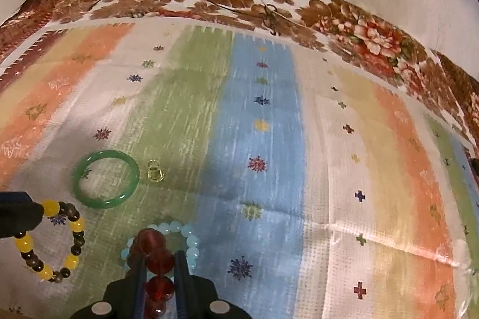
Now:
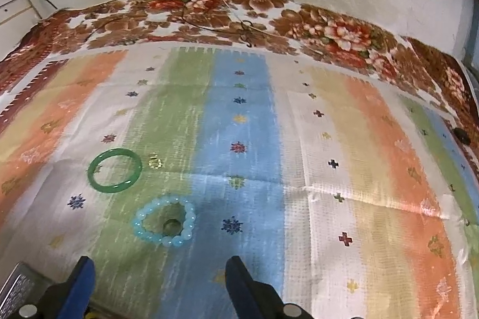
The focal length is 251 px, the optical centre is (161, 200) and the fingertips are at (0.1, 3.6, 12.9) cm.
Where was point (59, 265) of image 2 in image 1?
[37, 296]
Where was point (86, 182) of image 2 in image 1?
[71, 191]
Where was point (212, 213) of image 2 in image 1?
[219, 250]
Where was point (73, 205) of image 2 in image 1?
[55, 220]
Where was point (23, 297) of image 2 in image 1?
out of view
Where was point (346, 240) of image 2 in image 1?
[360, 291]
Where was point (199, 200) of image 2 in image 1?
[204, 231]
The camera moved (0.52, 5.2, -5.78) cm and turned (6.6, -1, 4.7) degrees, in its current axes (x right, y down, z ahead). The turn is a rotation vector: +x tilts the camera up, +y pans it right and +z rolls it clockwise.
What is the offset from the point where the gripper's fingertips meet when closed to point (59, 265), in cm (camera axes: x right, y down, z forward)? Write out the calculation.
Match in image 1: (37, 296)
Lens distortion: too large to triangulate
Depth by eye ≈ 25.8 cm
Right of the camera ≈ -11.4 cm
Down from the camera ≈ 7.3 cm
Offset = (right, down, depth) − fingertips = (-11.4, 7.3, 25.8) − (0.1, 3.6, 12.9) = (-11.5, 3.7, 12.9) cm
Between the fingers? no
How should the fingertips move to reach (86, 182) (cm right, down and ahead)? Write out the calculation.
Match in image 1: (71, 191)
Lens distortion: small
Corrected for the turn = (71, 191) rotated by (-6.6, 1, -4.7) degrees = (76, 227)
Shift in y = 227 − 182 = 45 px
Pixels from centre = 227 − 200 = 27 px
Depth = (focal length × move down − pixels from centre × move ahead) / shift = (251 × 5.2 − 27 × (-5.78)) / 45 = (1305.2 − (-156.06)) / 45 = 1461.26 / 45 = 32.5 cm
Right of the camera ≈ -10.0 cm
Down from the camera ≈ -2.4 cm
Offset = (right, down, depth) − fingertips = (-10.0, -2.4, 32.5) − (0.1, 3.6, 12.9) = (-10.1, -6.0, 19.6) cm
Between the fingers? no
